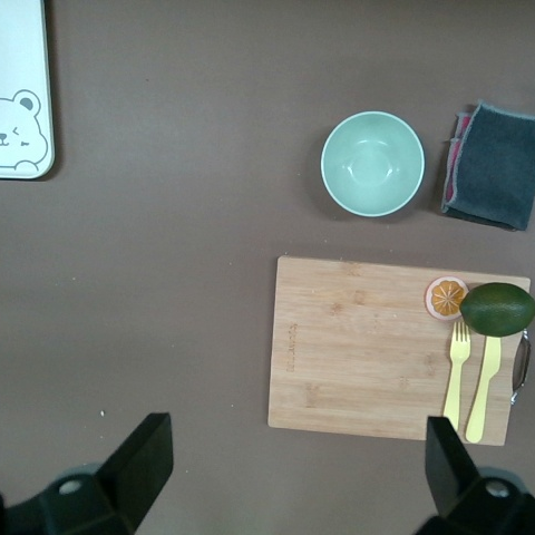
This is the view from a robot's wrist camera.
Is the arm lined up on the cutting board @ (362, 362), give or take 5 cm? no
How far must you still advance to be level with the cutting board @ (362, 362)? about 40.4 cm
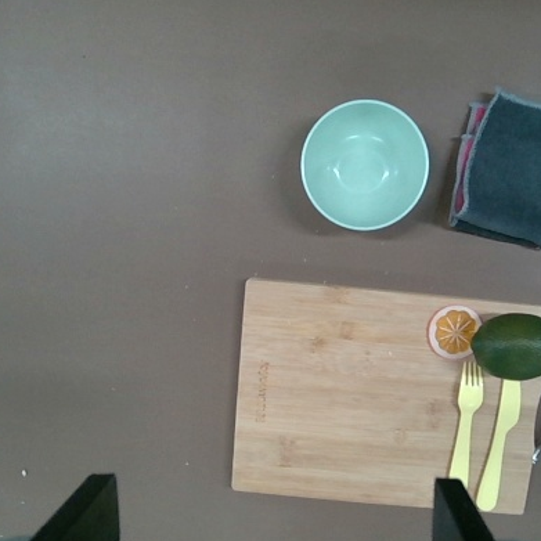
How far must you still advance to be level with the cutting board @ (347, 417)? about 40.5 cm
